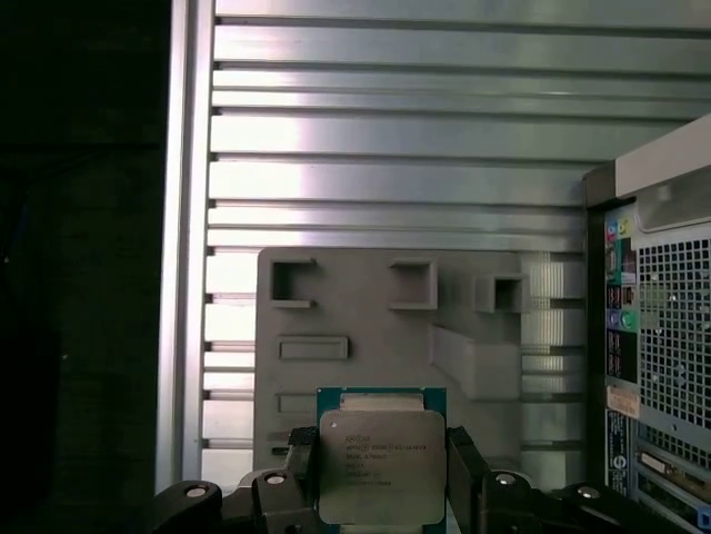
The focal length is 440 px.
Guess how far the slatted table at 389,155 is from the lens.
Estimated at 14.8 inches.

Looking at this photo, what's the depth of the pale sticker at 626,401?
Approximately 12.8 inches.

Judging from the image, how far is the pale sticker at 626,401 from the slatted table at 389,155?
Roughly 10.4 inches in a straight line.

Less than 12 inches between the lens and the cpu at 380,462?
Yes.

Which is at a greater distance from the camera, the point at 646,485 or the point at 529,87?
The point at 529,87.

